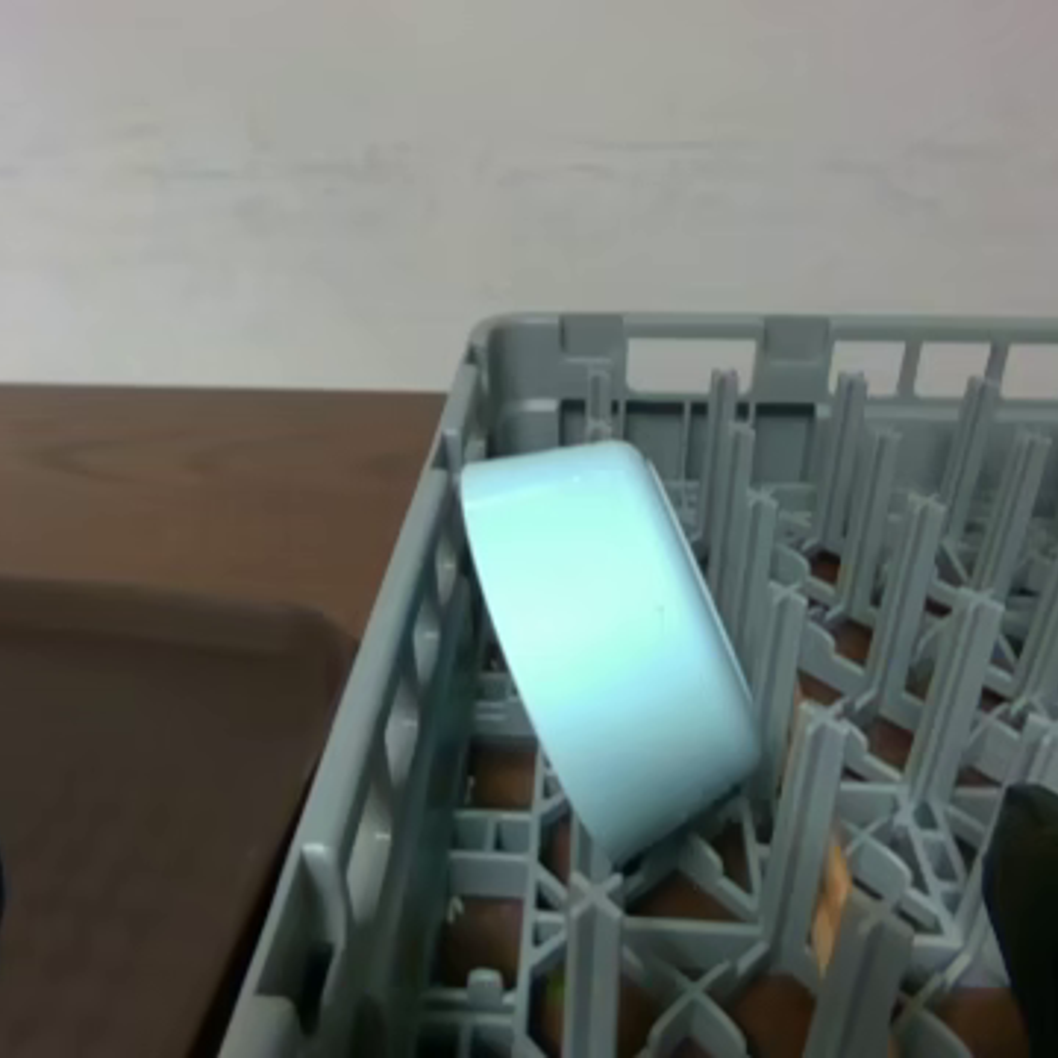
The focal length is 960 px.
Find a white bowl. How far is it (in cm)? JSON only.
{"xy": [612, 636], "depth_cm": 22.1}
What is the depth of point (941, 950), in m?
0.25
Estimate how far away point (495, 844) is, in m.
0.29
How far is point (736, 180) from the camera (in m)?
0.55
